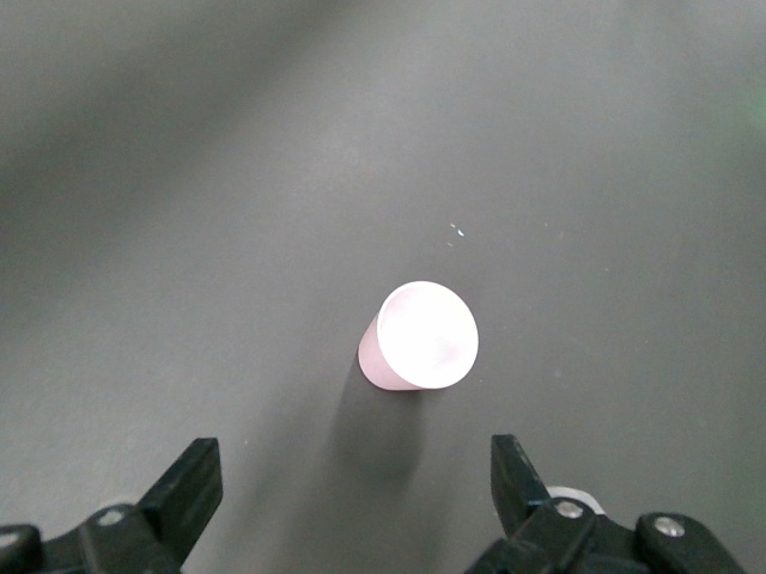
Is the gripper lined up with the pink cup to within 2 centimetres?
No.
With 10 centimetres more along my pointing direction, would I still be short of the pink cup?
Yes.
